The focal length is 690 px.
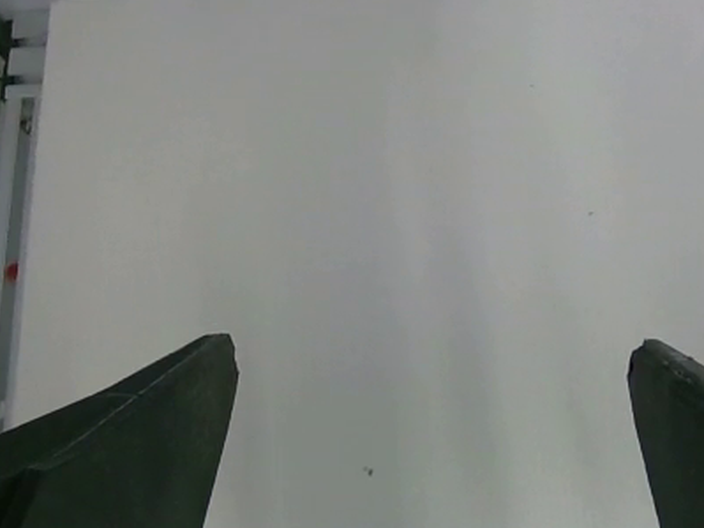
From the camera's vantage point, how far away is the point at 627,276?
1.251ft

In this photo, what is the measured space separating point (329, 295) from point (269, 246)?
46 mm

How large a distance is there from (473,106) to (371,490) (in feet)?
0.774

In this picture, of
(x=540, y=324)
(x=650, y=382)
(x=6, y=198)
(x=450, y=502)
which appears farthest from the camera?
(x=6, y=198)

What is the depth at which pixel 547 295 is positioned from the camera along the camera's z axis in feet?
1.251

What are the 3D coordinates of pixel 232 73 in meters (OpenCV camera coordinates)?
(-0.075, -0.121, 0.448)

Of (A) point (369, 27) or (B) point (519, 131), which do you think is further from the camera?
(A) point (369, 27)

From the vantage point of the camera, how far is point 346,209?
409mm

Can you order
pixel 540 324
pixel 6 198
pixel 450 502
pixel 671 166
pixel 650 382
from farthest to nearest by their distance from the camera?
1. pixel 6 198
2. pixel 671 166
3. pixel 540 324
4. pixel 450 502
5. pixel 650 382

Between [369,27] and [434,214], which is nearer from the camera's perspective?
[434,214]

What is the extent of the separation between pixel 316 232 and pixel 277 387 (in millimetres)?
92

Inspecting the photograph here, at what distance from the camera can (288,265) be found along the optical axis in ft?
1.309

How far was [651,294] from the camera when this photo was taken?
1.236ft

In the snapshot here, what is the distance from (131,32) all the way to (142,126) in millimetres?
72

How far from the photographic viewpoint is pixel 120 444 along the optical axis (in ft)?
0.327

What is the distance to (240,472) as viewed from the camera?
0.362 metres

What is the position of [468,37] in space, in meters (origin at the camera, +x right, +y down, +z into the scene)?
(0.076, -0.147, 0.445)

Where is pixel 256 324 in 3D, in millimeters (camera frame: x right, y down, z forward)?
(-52, 33, 389)

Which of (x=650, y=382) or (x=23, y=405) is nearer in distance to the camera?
(x=650, y=382)

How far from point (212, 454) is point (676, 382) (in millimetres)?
89

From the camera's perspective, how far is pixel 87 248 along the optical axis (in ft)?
1.355

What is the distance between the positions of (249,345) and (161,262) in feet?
0.238

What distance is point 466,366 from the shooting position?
37.1 centimetres
